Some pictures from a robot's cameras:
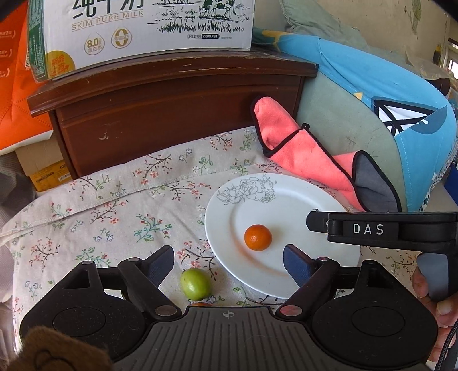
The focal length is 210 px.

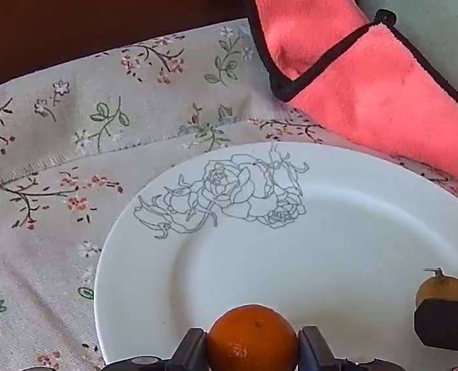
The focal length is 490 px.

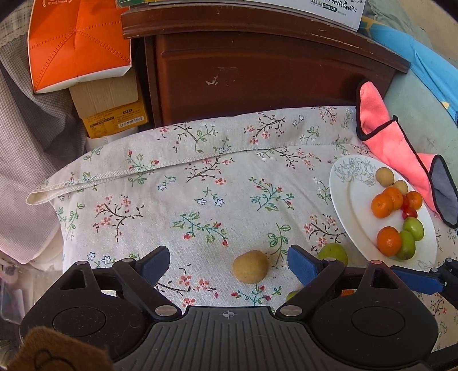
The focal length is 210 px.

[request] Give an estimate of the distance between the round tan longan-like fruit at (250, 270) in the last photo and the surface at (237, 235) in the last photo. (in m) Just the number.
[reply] 0.045
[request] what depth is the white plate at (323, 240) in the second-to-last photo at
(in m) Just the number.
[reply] 0.231
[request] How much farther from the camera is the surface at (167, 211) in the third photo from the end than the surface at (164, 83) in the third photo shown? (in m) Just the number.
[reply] 0.057
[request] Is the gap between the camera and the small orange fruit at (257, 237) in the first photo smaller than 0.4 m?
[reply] yes
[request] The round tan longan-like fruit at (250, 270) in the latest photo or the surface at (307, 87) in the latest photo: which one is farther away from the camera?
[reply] surface at (307, 87) in the latest photo
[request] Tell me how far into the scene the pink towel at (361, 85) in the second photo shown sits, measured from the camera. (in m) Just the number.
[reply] 0.315
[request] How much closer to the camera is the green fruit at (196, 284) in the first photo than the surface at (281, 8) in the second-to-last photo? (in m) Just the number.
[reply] 0.123
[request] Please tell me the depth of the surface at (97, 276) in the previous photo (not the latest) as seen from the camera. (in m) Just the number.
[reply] 0.185
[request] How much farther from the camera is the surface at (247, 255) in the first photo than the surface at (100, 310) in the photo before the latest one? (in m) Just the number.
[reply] 0.052
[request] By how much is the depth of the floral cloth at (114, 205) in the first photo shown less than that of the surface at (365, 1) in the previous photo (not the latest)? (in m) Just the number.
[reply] 0.121
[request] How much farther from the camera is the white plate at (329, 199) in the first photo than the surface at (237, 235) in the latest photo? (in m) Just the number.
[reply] 0.103
